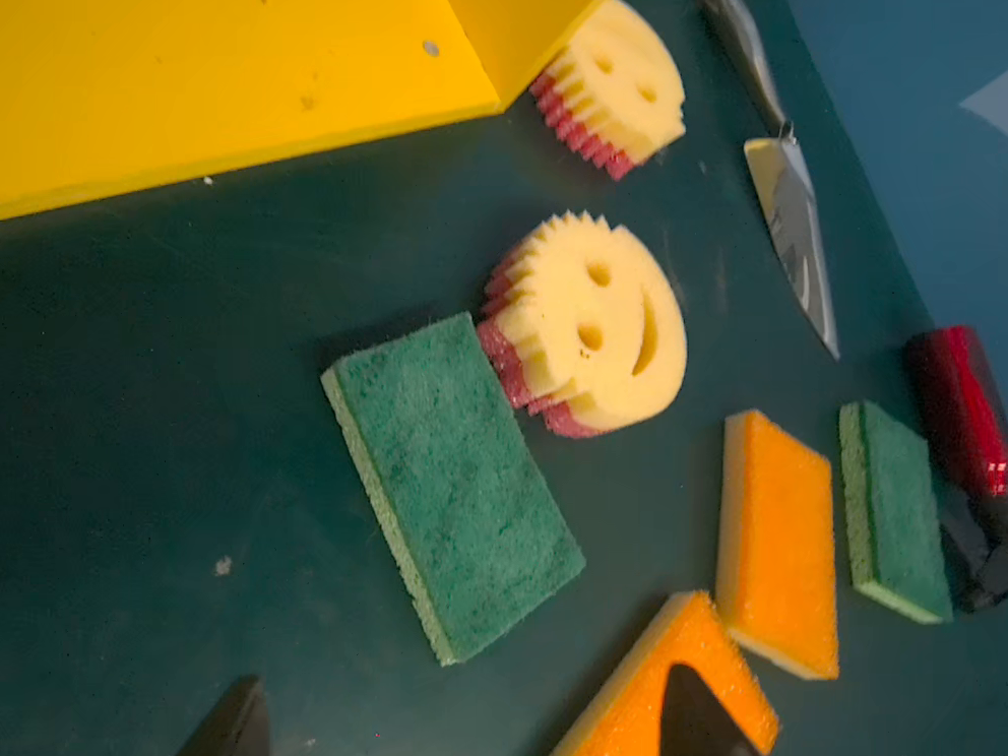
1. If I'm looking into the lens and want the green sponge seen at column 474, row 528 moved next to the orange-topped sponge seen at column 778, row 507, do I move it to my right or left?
left
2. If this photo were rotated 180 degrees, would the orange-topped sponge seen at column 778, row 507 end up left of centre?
yes
